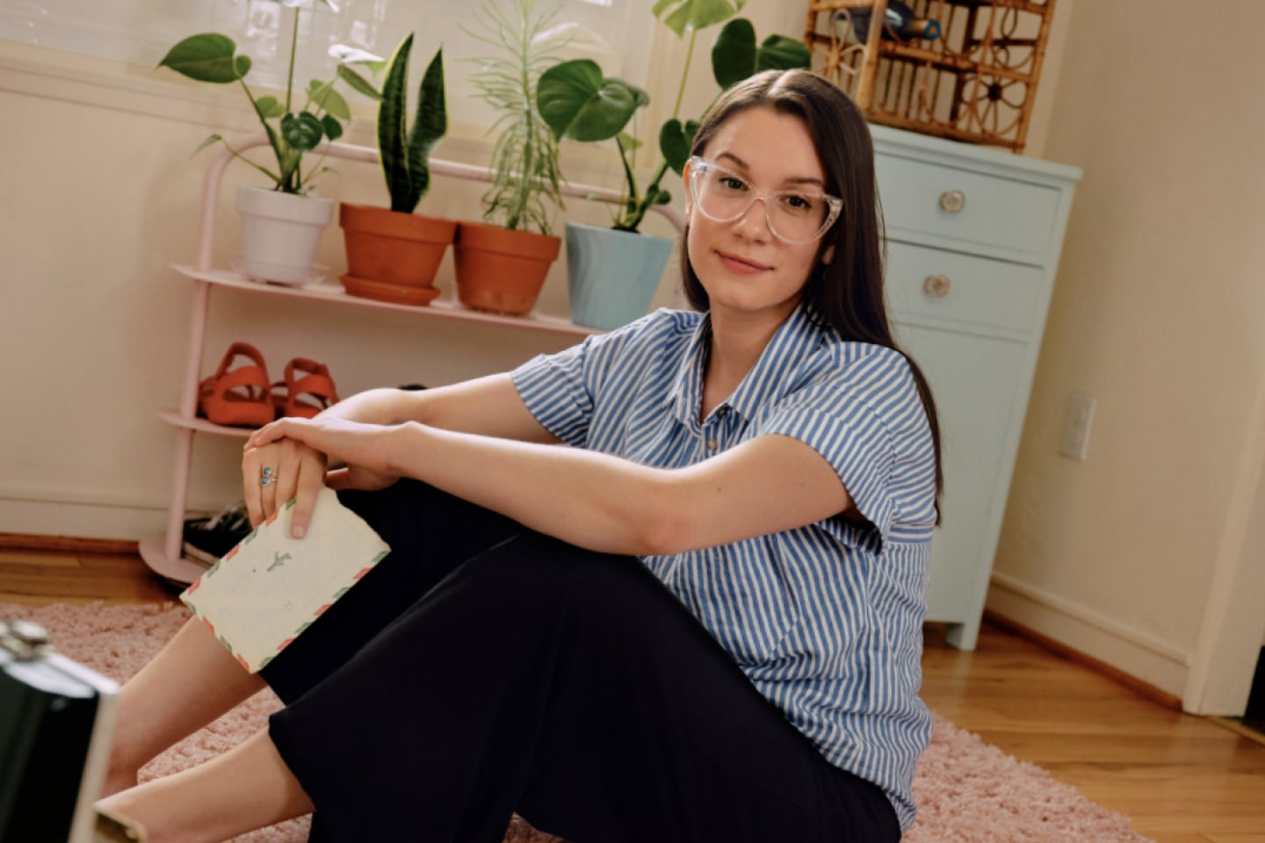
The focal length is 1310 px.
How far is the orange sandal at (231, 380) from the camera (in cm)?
208.6
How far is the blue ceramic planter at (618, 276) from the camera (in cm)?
224.2
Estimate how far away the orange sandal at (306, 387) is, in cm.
217.2
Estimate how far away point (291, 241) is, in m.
2.047
